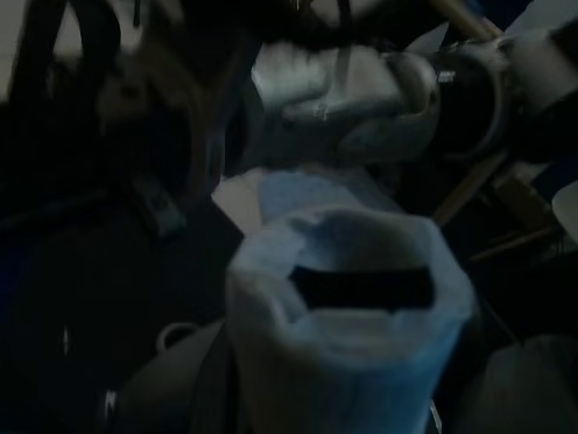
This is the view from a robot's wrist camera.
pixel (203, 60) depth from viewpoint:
17.4 centimetres
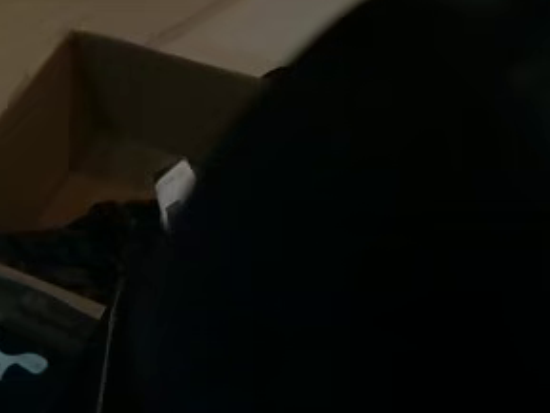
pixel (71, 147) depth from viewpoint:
80.2 centimetres
